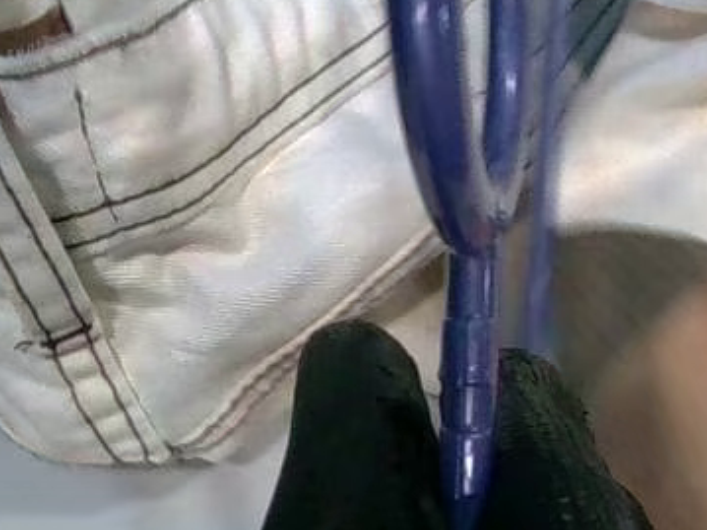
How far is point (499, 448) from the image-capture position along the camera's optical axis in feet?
0.230

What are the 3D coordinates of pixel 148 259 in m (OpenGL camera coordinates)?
(-0.043, 0.001, -0.172)

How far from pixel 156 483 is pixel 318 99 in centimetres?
9.3

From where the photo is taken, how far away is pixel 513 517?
6.5 centimetres

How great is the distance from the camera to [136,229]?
0.545 ft

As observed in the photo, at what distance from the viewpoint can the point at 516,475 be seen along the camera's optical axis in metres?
0.067

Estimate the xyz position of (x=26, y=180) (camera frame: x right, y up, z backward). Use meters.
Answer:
(-0.058, 0.015, -0.146)

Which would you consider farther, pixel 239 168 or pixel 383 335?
pixel 239 168

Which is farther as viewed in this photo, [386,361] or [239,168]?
[239,168]

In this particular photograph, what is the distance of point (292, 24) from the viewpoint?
7.45 inches

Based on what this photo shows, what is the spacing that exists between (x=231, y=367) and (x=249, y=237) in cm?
2.9

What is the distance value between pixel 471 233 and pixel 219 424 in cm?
12.8

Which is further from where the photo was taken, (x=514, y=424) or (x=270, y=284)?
(x=270, y=284)

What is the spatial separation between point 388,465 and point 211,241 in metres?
0.117

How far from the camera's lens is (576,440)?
0.071m

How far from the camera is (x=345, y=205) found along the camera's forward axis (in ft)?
0.582

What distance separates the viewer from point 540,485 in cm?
6.5

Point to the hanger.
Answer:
(465,219)
